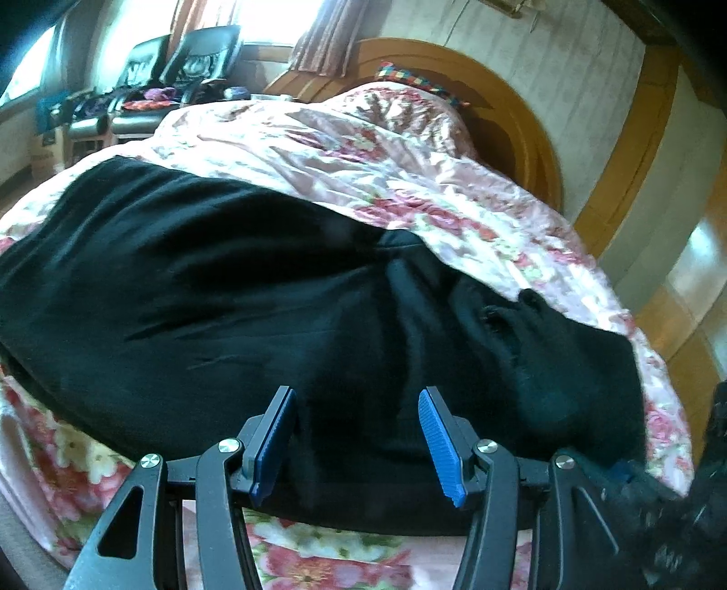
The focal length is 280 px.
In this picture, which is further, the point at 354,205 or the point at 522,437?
the point at 354,205

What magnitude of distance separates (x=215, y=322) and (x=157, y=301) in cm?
3.7

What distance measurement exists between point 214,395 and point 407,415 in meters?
0.10

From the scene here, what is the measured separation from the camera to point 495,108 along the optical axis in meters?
1.24

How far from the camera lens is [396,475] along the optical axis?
119mm

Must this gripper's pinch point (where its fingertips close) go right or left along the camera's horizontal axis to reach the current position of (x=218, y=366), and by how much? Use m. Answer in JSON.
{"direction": "left", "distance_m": 0.067}

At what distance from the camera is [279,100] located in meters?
1.28

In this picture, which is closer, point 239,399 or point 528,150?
point 239,399

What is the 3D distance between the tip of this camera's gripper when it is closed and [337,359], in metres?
0.02

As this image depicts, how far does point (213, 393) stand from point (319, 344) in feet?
0.20

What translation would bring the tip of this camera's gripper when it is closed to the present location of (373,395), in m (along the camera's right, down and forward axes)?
(0.009, 0.006, 0.009)

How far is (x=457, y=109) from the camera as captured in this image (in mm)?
1268

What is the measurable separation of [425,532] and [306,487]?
0.07 metres

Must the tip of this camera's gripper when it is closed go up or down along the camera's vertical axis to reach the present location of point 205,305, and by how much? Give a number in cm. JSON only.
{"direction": "up", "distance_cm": 4.1}

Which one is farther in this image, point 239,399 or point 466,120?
point 466,120

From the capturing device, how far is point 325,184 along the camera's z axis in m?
0.34

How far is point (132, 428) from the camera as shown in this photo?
0.281ft

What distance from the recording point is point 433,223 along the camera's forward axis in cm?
37.4

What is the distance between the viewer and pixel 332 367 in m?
0.14

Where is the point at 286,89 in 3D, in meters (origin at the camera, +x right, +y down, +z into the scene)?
(-0.457, -1.459, 1.304)

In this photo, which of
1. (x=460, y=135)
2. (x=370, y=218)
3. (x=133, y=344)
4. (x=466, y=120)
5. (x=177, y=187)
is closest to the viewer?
(x=133, y=344)

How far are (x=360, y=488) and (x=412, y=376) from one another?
70 mm

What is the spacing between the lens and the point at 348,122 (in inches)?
20.89

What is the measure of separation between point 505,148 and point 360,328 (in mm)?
1931

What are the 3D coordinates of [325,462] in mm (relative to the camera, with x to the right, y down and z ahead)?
(-15, 66, 114)

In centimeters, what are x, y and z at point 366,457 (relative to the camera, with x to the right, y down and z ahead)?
(0.4, 6.7, 12.1)

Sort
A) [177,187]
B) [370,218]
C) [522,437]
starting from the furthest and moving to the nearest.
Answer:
[370,218] → [177,187] → [522,437]
